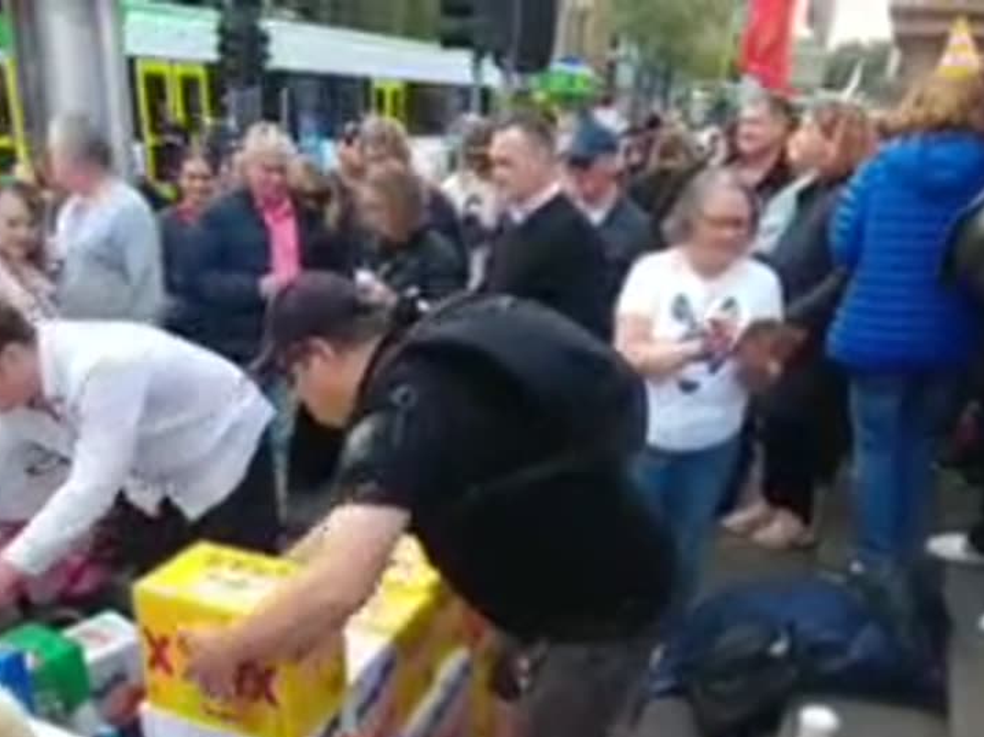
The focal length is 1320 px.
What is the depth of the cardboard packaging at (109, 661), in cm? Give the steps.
Endpoints: (89, 616), (134, 720)
Physical size ≈ 25.7 cm
Size in pixels = √((134 − 89)² + (720 − 616)²) = 113 px
Distance = focal length × physical size ÷ size in pixels = 1320 × 25.7 ÷ 113 = 300.2 cm
